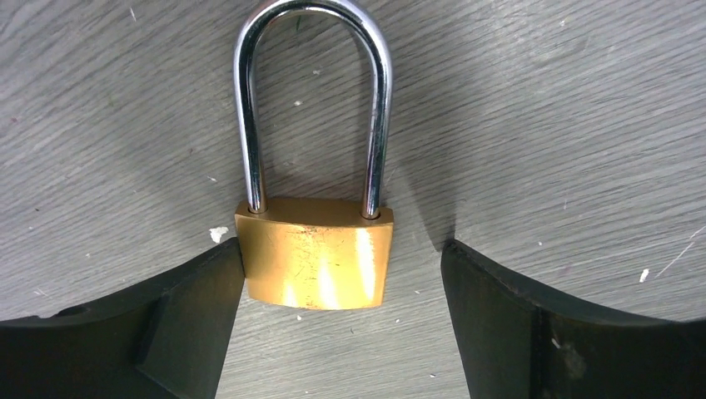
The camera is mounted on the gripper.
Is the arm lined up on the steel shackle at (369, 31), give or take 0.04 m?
no
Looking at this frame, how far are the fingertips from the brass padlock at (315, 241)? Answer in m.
It measures 0.023 m.
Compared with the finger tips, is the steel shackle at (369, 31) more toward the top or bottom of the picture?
The steel shackle at (369, 31) is closer to the top edge than the finger tips.
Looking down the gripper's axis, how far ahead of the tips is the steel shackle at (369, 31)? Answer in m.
0.016 m in the pointing direction.
